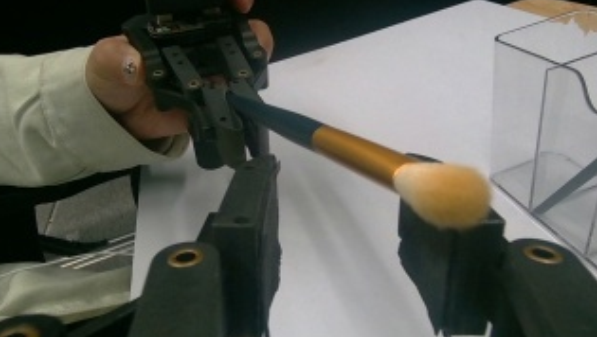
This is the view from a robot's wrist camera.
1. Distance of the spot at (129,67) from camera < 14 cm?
No
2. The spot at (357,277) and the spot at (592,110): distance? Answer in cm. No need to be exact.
14 cm
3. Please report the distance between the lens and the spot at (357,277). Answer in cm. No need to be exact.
24 cm
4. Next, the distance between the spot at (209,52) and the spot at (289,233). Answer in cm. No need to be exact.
13 cm
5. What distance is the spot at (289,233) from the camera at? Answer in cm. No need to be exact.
28 cm
